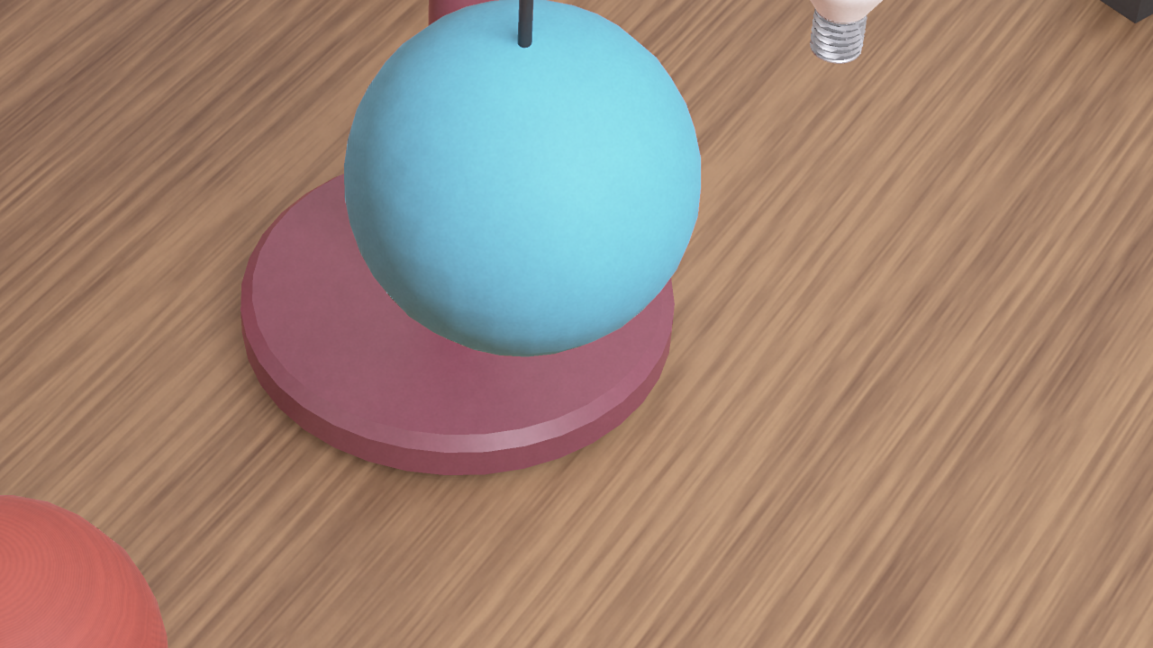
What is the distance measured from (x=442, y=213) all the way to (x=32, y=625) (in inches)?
5.02

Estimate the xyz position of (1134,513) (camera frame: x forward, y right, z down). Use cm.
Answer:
(64.4, 13.5, 4.6)

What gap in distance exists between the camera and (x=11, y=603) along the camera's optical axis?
0.53 m

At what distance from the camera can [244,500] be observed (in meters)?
0.64

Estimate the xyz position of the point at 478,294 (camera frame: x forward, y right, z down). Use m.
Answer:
(0.474, -0.017, -0.005)

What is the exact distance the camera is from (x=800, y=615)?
0.62 metres

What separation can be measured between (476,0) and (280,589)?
143mm

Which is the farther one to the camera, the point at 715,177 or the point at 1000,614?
the point at 715,177

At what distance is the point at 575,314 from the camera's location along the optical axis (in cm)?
47.8

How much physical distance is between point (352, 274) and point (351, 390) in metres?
0.04

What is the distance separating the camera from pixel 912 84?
75.8 centimetres

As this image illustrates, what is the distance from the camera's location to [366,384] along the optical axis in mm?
644

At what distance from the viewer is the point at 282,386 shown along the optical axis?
0.65 meters

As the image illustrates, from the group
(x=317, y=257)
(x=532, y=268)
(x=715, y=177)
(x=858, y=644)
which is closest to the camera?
(x=532, y=268)

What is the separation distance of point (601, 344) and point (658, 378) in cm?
1.8

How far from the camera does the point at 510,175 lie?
0.46m

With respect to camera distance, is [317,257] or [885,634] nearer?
[885,634]
